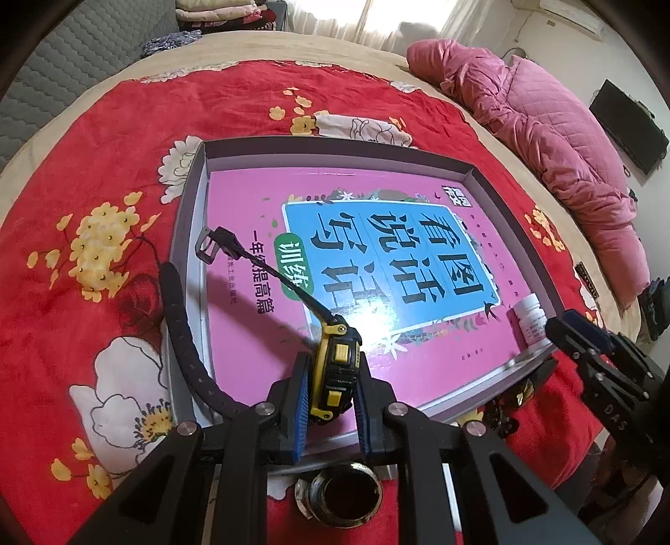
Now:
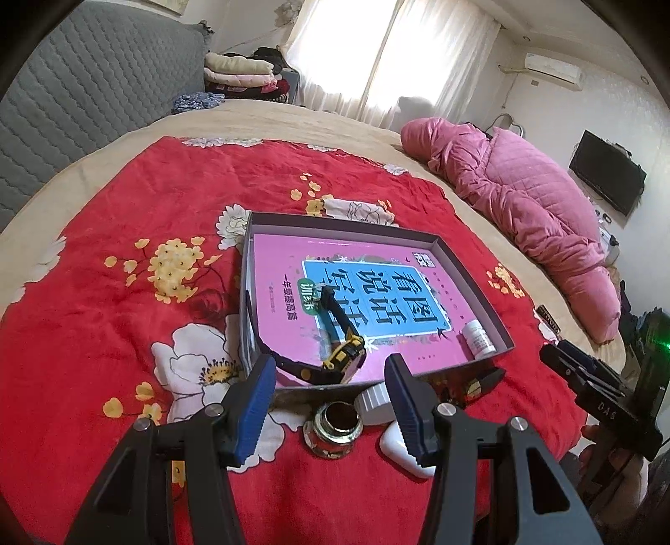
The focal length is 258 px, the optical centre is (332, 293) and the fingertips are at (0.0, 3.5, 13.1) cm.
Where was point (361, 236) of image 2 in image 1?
[371, 161]
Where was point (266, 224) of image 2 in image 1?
[230, 156]
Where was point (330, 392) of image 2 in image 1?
[327, 454]
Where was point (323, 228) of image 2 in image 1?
[315, 153]
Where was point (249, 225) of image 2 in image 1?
[201, 160]
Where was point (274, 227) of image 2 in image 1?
[241, 157]
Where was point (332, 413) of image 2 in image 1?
[332, 497]
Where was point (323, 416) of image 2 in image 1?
[321, 499]
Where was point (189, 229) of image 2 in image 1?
[122, 183]
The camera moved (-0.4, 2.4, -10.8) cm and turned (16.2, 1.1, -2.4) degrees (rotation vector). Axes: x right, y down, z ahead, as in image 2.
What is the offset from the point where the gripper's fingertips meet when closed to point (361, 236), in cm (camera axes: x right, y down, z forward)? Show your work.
In image 1: (371, 161)
Lens distortion: too large to triangulate
Depth by eye ≈ 36.5 cm
Right of the camera ≈ 4.2 cm
Down from the camera ≈ -8.2 cm
From the fingertips = (right, down, depth) - fingertips = (4.2, -8.2, 36.5) - (0.0, 3.5, 13.1) = (4.2, -11.7, 23.4) cm
Between the fingers? no
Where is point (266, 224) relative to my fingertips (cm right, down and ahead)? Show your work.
In image 1: (230, 156)
Lens distortion: too large to triangulate
Depth by eye ≈ 31.6 cm
Right of the camera ≈ -8.4 cm
Down from the camera ≈ -8.8 cm
From the fingertips = (right, down, depth) - fingertips = (-8.4, -8.8, 31.6) - (0.0, 3.5, 13.1) = (-8.4, -12.3, 18.5) cm
Between the fingers? no
